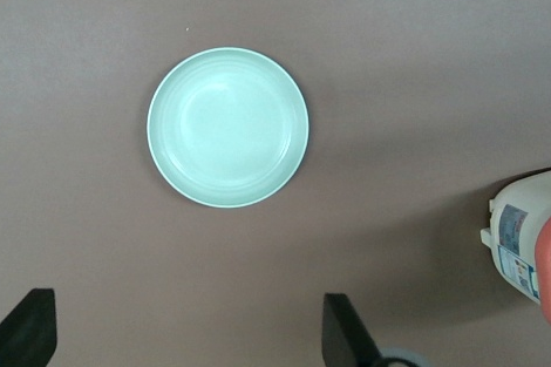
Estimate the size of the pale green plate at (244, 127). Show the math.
Actual size ≈ 18.9 cm
Opposite edges: (148, 127), (307, 127)
Size in the image = 307 - 148 = 159 px
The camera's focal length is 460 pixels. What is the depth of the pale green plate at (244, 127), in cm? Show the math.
Depth = focal length * actual size / size in the image = 460 * 18.9 / 159 = 54.7 cm
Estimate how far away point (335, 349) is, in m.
0.123
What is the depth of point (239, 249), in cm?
58.1
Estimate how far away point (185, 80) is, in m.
0.539
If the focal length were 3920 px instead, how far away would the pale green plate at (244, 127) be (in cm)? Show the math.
Depth = focal length * actual size / size in the image = 3920 * 18.9 / 159 = 466.0 cm
